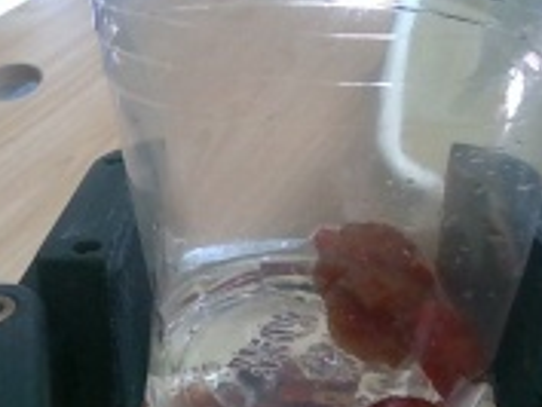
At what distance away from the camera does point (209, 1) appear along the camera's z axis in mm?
65

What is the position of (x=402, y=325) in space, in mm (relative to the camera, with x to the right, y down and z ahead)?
(16, 15, 81)

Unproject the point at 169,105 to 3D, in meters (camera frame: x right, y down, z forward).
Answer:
(-0.011, -0.011, 0.072)

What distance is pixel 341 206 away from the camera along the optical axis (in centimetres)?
7.4

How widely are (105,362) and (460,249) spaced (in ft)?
0.144

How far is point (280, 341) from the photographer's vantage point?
8.3cm

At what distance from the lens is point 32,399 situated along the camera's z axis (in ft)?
0.192

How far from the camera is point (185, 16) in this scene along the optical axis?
0.066 m

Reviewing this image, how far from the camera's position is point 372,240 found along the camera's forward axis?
7.6 cm

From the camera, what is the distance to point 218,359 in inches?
3.35

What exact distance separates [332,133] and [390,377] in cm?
3.3

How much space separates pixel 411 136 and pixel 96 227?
0.130 feet

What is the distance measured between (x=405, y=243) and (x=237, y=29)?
3.1cm

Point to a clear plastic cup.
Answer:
[332, 114]

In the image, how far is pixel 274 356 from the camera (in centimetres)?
8.3
